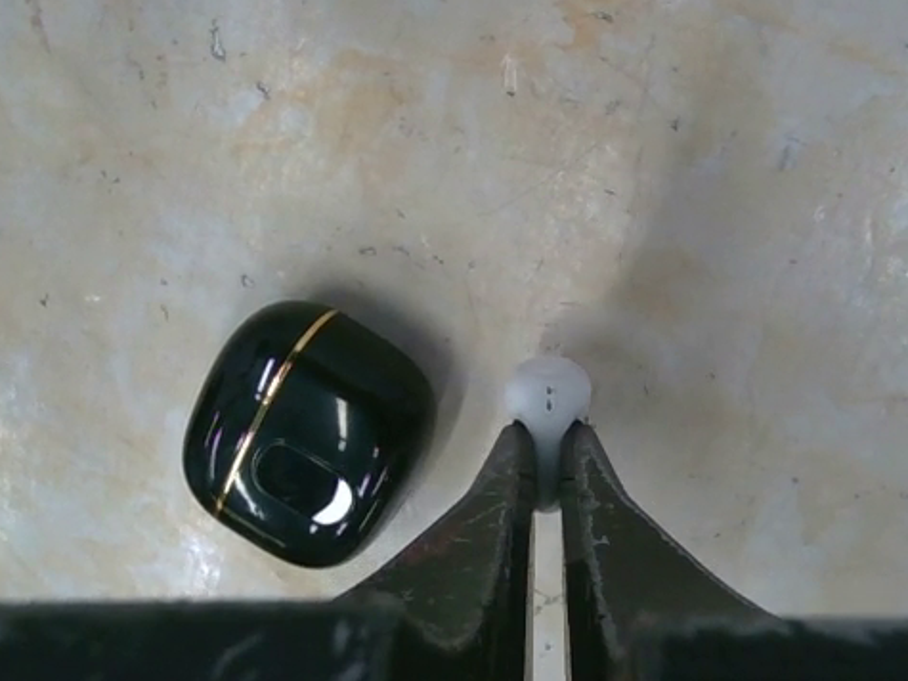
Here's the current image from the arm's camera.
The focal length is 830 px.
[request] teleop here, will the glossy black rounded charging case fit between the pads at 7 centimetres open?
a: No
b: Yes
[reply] b
